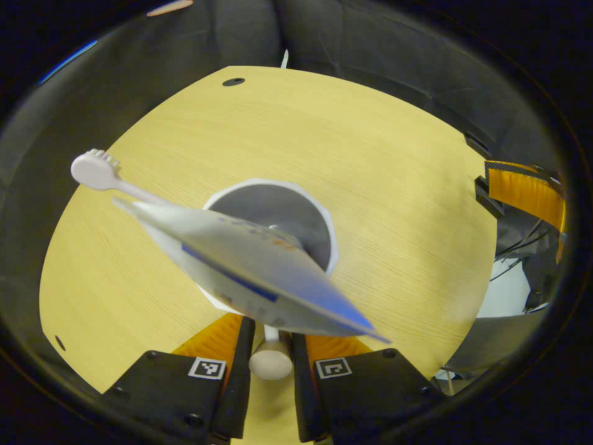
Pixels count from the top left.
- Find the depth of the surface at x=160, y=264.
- 193 millimeters
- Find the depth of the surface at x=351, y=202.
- 243 millimeters
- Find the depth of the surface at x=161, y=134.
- 283 millimeters
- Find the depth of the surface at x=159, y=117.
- 306 millimeters
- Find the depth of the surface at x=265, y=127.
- 294 millimeters
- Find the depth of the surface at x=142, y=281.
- 180 millimeters
